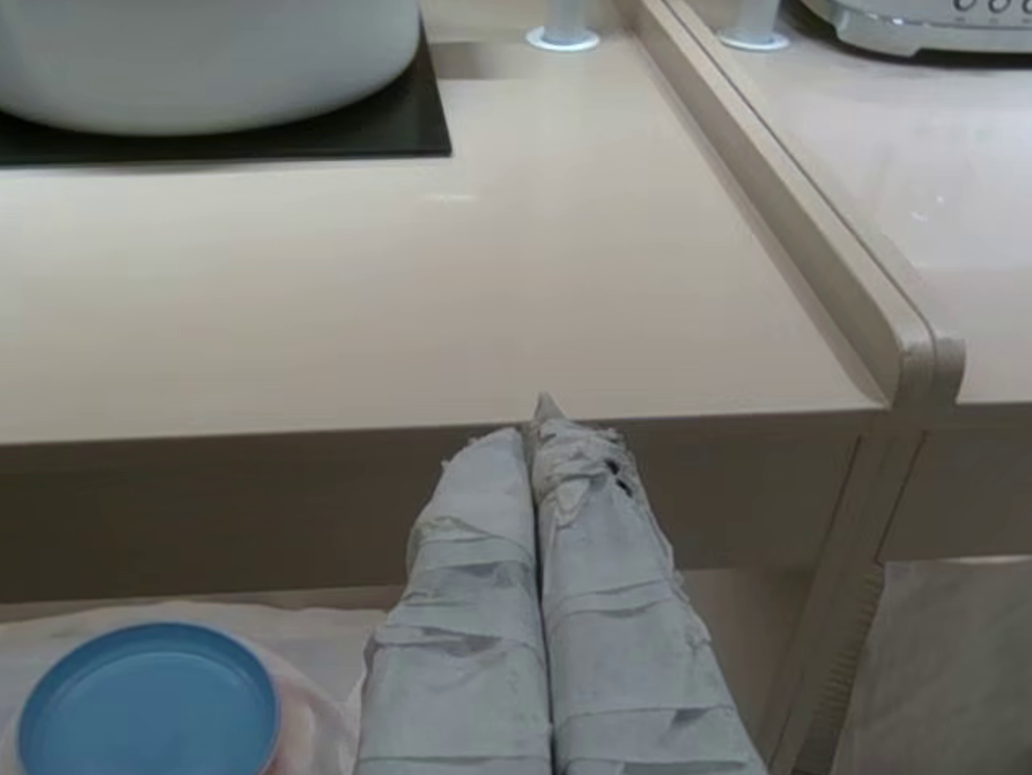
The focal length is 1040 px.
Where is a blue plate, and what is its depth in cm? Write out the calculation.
Position in the image: (153, 705)
Opposite edges: (24, 771), (273, 688)
Apparent span = sqrt((273 - 24)^2 + (771 - 688)^2) = 262 px
Physical span ≈ 19.2 cm
Depth = focal length * physical span / apparent span = 1040 * 19.2 / 262 = 76.2 cm
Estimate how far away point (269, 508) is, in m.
0.454
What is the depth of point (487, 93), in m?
0.718
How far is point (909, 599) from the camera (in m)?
0.689
